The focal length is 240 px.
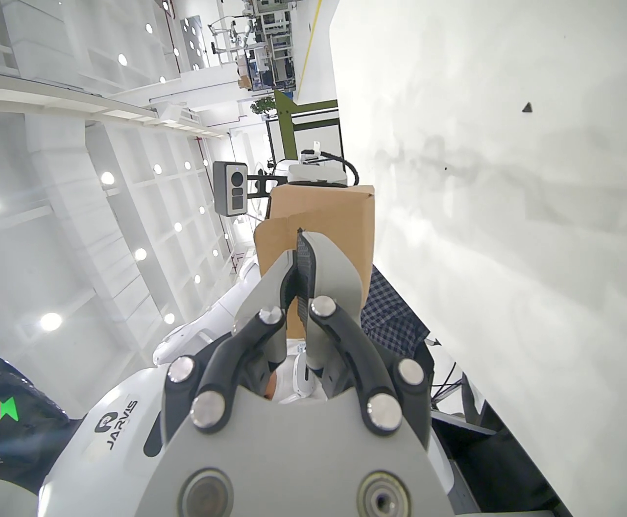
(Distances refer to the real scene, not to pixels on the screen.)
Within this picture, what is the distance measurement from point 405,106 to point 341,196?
24.3 cm

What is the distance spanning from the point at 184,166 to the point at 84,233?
10.305ft

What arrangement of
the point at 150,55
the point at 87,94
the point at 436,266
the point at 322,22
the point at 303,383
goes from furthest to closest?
the point at 150,55, the point at 87,94, the point at 322,22, the point at 303,383, the point at 436,266

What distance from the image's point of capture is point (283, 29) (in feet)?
13.149

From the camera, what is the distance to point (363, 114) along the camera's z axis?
46.8cm

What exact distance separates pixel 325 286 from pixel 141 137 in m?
6.230

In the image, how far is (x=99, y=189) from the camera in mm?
3997

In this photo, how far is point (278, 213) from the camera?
0.183 meters

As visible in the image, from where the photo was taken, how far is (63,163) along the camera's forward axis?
11.398 feet

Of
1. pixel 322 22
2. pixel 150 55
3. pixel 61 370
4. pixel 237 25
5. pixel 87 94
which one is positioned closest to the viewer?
pixel 322 22

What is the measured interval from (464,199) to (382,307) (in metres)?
0.540

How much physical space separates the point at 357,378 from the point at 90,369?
5028 mm

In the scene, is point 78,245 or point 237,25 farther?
point 237,25

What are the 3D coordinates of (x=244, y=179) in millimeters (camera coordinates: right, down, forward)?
(-81, -83, 291)

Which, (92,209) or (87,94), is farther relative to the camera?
(92,209)

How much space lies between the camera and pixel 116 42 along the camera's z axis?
3.892 metres

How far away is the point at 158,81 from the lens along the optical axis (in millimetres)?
4915

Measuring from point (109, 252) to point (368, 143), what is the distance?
496.8 cm

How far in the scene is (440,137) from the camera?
10.29 inches

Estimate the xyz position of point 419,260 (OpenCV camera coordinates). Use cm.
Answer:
(17.7, 2.3, 36.9)

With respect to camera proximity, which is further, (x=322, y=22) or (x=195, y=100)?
(x=195, y=100)

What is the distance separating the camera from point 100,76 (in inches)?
145.86

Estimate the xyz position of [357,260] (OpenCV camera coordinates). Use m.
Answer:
(0.036, 0.011, 0.175)
